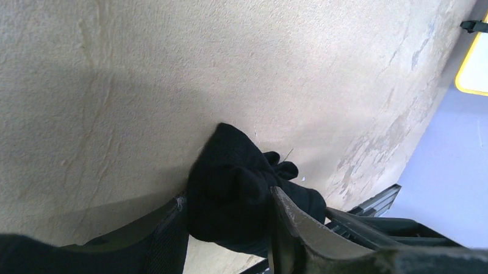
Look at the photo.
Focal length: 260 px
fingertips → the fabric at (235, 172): 16 mm
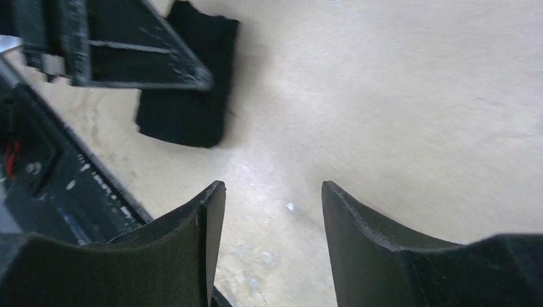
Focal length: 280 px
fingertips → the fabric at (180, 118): 90 mm
